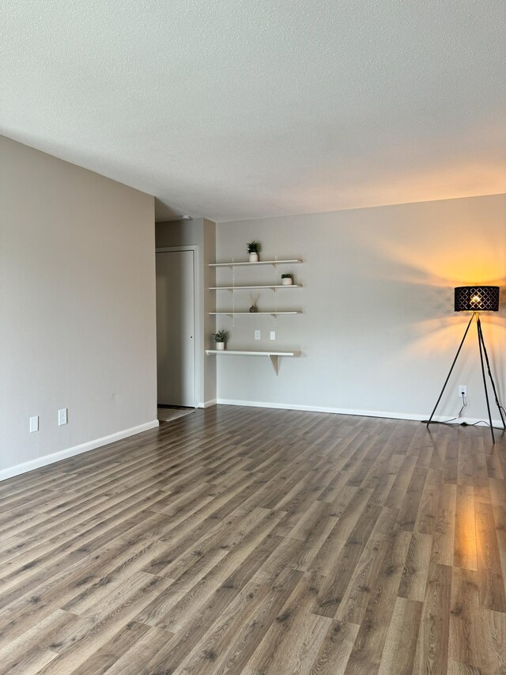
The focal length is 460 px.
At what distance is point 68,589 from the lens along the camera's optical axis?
2.03 metres

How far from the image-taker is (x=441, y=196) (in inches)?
198

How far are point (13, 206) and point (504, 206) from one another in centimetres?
472

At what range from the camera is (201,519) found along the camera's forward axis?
8.88 feet

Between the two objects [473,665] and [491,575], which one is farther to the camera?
[491,575]

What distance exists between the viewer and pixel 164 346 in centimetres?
636

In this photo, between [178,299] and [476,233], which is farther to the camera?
[178,299]

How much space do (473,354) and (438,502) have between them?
261 centimetres

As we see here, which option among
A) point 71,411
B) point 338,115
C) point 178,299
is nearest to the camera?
point 338,115

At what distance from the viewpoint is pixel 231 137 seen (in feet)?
11.0

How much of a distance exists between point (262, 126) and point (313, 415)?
3512 millimetres

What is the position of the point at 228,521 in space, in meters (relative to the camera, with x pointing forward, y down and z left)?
(2.69, 1.07, 0.14)

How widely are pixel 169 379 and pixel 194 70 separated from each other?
4.44 meters

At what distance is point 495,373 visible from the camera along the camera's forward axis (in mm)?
5020

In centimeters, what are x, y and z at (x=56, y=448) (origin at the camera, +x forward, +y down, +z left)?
(385, 92, 164)

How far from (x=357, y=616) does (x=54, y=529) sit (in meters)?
1.72

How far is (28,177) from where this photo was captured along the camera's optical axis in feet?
11.7

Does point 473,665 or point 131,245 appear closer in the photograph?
point 473,665

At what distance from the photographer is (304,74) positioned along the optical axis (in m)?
2.49

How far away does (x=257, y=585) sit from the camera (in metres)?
2.05

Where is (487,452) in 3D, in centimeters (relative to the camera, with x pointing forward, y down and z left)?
(409, 101, -207)

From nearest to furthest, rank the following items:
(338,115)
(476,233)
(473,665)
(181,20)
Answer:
(473,665), (181,20), (338,115), (476,233)

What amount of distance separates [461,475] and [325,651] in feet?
7.50
